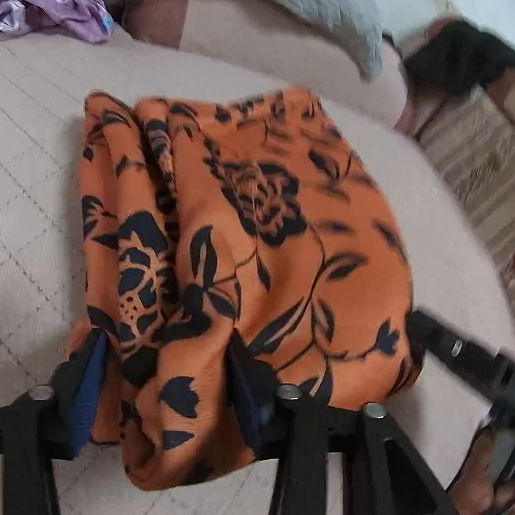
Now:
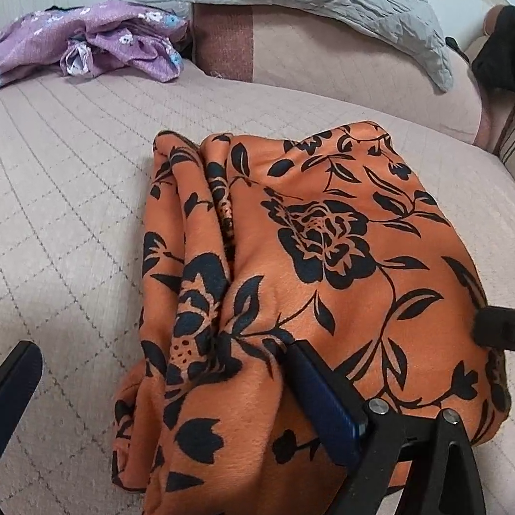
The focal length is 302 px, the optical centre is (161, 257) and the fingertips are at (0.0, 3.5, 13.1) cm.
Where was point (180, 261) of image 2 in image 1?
[115, 221]
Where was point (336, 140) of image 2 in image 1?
[269, 105]
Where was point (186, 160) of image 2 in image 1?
[118, 122]
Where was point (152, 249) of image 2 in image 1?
[90, 212]
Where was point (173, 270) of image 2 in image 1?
[110, 229]
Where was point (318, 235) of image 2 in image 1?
[249, 199]
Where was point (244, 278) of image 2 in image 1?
[195, 228]
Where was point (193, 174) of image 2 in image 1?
[125, 136]
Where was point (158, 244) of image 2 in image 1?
[95, 206]
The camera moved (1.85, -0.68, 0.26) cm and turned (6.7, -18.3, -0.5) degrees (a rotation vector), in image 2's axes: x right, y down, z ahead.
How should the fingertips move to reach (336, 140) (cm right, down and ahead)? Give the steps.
Match in image 1: (269, 105)
Lens distortion: too large to triangulate
Depth by eye: about 20.5 cm
Right of the camera: about 14.4 cm
Down from the camera: about -9.7 cm
From the fingertips = (right, down, depth) - fingertips = (14.4, -9.7, 20.5) - (0.0, 3.5, 13.1) = (14.4, -13.2, 7.4) cm
Between the fingers? no
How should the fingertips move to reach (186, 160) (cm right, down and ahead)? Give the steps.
Match in image 1: (118, 122)
Lens distortion: too large to triangulate
Depth by eye: about 16.2 cm
Right of the camera: about 1.4 cm
Down from the camera: about -5.4 cm
From the fingertips = (right, down, depth) - fingertips = (1.4, -5.4, 16.2) - (0.0, 3.5, 13.1) = (1.4, -8.9, 3.1) cm
Between the fingers? no
